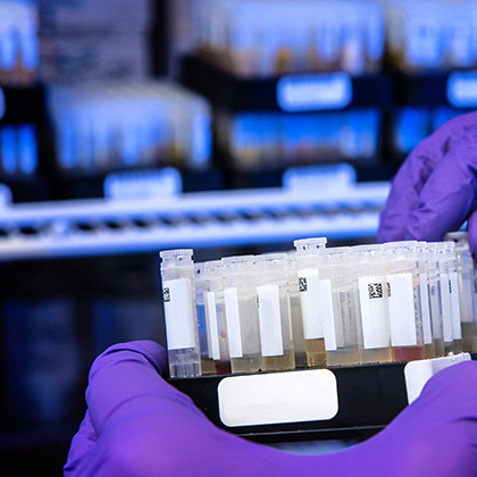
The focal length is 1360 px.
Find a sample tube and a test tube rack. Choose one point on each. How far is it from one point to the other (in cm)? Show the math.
Sample tube: at (311, 299), depth: about 41.3 cm
Test tube rack: at (350, 394), depth: about 39.4 cm
Difference in the image plane: about 2.9 cm
Depth difference = 41.3 - 39.4 = 1.9 cm
Distance = sqrt(difference in the image plane^2 + depth difference^2) = sqrt(2.9^2 + 1.9^2) = 3.5 cm
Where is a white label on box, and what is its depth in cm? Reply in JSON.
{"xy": [278, 398], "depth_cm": 39.3}
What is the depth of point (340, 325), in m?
0.412
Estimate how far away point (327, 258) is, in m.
0.415
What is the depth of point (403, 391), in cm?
39.5
